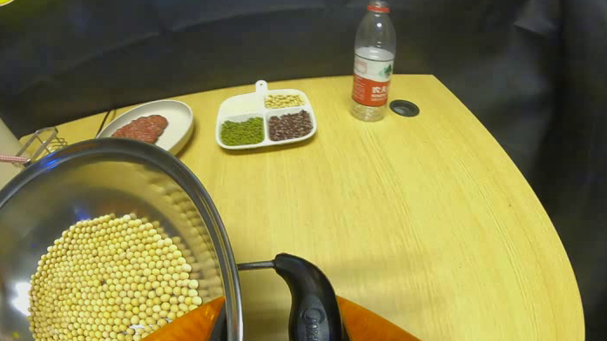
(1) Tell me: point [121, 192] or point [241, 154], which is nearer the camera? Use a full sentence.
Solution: In the comparison between point [121, 192] and point [241, 154], the closer to the camera is point [121, 192].
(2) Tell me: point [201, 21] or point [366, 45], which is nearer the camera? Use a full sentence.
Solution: In the comparison between point [201, 21] and point [366, 45], the closer to the camera is point [366, 45].
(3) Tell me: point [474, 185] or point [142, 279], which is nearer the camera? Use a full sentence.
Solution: In the comparison between point [474, 185] and point [142, 279], the closer to the camera is point [142, 279].
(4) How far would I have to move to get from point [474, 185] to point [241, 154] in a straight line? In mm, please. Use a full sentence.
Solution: A string stretched from point [474, 185] to point [241, 154] would measure 350 mm.
